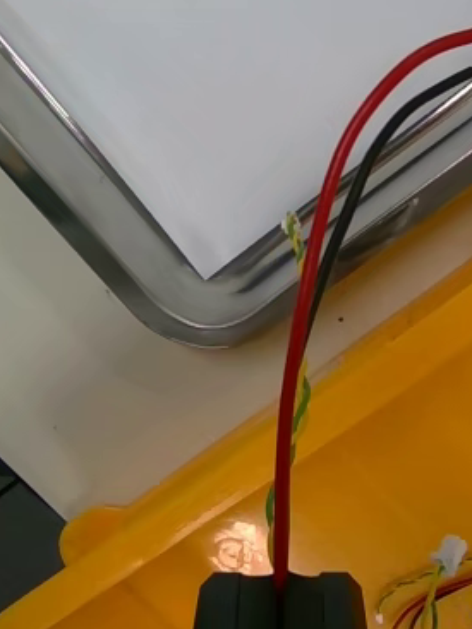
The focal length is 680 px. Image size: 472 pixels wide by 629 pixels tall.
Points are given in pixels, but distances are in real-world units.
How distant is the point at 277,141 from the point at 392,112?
0.044 metres

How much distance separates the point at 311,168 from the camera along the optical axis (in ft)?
0.840

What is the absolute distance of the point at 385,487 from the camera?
306mm

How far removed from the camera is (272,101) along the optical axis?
0.817ft

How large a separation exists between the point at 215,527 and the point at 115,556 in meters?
0.078

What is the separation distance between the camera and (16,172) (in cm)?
24.4

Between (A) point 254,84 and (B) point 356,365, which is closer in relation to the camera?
(B) point 356,365

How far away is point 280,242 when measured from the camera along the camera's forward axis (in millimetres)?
267

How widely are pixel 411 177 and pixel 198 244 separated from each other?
8.9 cm

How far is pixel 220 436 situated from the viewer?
313 mm

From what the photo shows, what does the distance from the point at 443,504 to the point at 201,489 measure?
0.125 m

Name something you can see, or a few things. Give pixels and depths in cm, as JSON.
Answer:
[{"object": "metal tray", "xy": [57, 160], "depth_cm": 25.1}]

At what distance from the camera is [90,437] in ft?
1.064

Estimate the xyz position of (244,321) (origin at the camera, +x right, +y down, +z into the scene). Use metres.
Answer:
(0.003, 0.002, 0.254)

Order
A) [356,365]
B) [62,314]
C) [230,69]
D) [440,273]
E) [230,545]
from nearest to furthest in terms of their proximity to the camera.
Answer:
[356,365], [230,69], [440,273], [62,314], [230,545]

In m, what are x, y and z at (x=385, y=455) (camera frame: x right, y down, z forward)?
(0.066, 0.062, 0.300)

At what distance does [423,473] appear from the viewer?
301 mm

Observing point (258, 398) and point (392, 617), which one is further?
point (392, 617)
